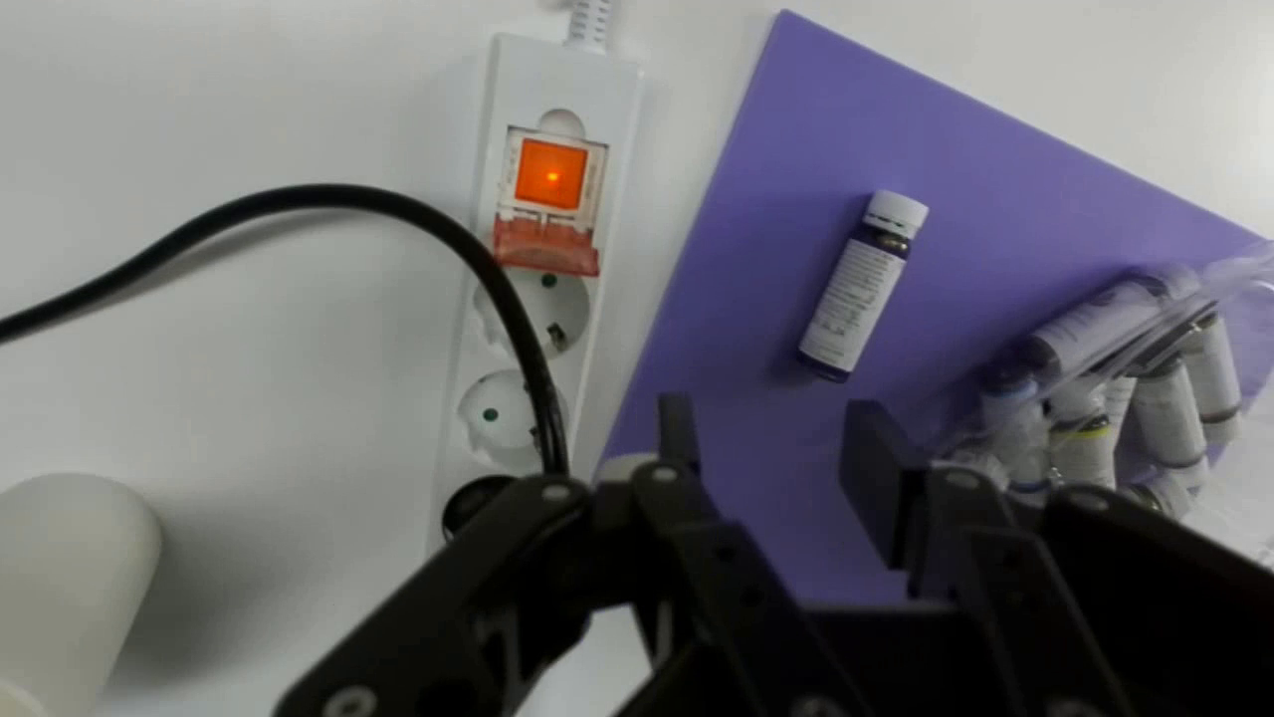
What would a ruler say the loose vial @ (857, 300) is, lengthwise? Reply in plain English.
It measures roughly 7.6 centimeters.
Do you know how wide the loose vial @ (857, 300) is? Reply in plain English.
Best guess: 2.5 centimeters.
